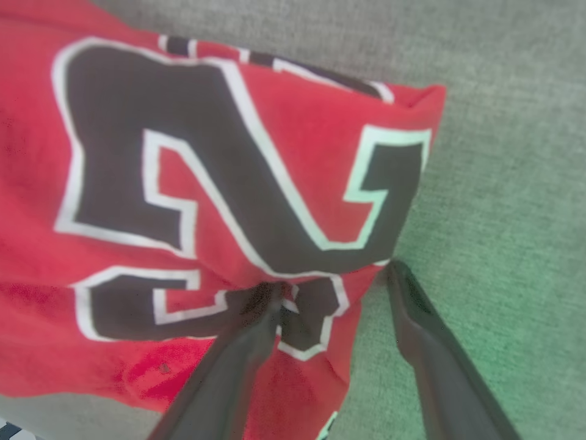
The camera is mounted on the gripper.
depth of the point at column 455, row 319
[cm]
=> 8.6 centimeters
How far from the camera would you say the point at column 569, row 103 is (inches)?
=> 2.6 inches
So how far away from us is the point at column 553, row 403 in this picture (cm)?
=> 8.4 centimeters
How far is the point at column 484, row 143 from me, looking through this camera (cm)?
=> 7.5 centimeters
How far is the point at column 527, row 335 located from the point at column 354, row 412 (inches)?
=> 2.6 inches
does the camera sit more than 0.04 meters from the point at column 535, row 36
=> Yes
